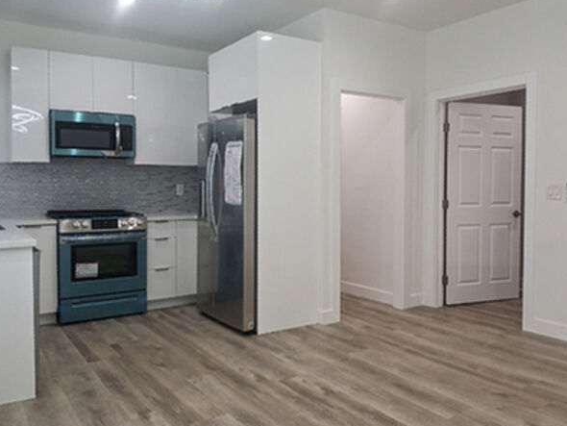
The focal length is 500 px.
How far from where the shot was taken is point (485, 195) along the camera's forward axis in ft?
16.6

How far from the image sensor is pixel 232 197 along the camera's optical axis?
408 cm

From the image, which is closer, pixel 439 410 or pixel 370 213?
pixel 439 410

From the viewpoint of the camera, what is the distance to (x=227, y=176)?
4.10 metres

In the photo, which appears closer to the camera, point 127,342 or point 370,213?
point 127,342

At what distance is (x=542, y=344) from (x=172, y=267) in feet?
10.5

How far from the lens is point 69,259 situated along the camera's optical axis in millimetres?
4236

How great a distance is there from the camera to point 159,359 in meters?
3.46

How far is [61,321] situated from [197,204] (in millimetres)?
1871

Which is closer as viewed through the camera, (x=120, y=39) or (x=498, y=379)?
(x=498, y=379)

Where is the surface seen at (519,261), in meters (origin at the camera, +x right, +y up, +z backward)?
(2.52, -0.51, -5.39)

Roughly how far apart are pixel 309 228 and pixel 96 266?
1.87 m

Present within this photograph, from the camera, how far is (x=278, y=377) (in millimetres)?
3129

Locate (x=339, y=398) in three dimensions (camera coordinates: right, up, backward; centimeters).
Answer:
(31, -103, -282)

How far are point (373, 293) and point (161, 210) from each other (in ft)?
7.75

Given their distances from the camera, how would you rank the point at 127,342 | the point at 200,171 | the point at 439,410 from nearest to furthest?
the point at 439,410, the point at 127,342, the point at 200,171

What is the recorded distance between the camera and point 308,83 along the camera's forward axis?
416 cm

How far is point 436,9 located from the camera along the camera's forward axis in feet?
13.8

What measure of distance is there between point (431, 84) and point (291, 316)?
2.58m

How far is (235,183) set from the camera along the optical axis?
4.02m

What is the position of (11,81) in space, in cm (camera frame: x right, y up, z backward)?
(-232, 112, -429)

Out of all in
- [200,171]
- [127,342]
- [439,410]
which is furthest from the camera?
[200,171]

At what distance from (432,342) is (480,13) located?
280 cm
